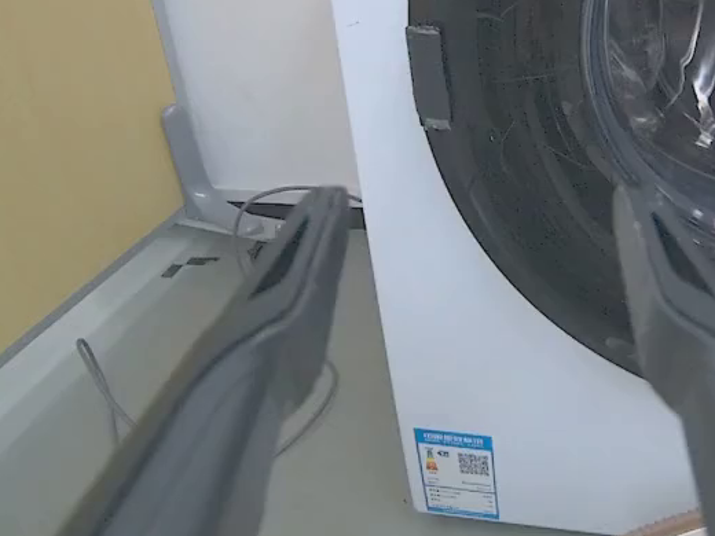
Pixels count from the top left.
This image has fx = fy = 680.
Could you estimate how far point column 72, row 50 is from the camera (cm)? Roughly is fine. Digits only. 93
Could you estimate how far point column 517, row 2 is from the camera (cm)? Roughly is fine. Digits only. 35
Could you estimate how far point column 388, row 131 is from the camera (cm)? Roughly is fine. Digits only. 44
Could you estimate how far point column 14, row 239 is from the camera (cm)? Roughly is fine. Digits only. 91
Could you estimate how far point column 90, row 176 is from the camera (cm)? Roughly is fine. Digits only. 101
